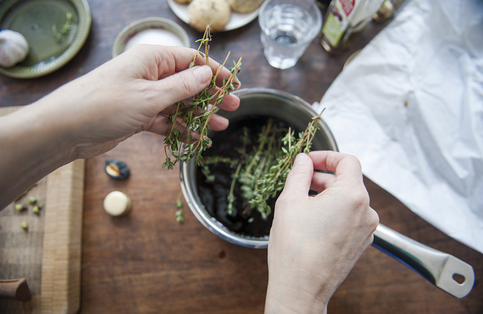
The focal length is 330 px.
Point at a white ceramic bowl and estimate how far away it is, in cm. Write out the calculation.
Pixel: (150, 34)
Edges: (114, 39), (185, 31)
Size in the image = √((185 − 114)² + (39 − 31)²) = 71 px
True size ≈ 10.1 cm
Distance = focal length × true size / size in the image = 330 × 10.1 / 71 = 46.9 cm
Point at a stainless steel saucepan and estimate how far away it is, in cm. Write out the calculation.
Pixel: (382, 235)
Edges: (219, 113), (472, 287)
Size in the image = √((472 − 219)² + (287 − 113)²) = 307 px
True size ≈ 29.9 cm
Distance = focal length × true size / size in the image = 330 × 29.9 / 307 = 32.1 cm
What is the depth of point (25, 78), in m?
0.46
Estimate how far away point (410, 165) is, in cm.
42.7
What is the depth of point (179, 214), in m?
0.41
